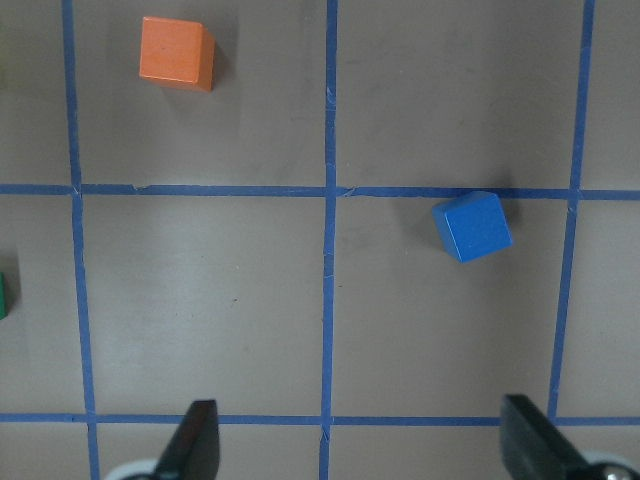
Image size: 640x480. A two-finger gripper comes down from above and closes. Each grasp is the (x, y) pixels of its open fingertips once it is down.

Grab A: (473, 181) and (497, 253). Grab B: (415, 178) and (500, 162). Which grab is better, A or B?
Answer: A

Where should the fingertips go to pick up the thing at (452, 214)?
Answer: [[432, 238], [504, 210]]

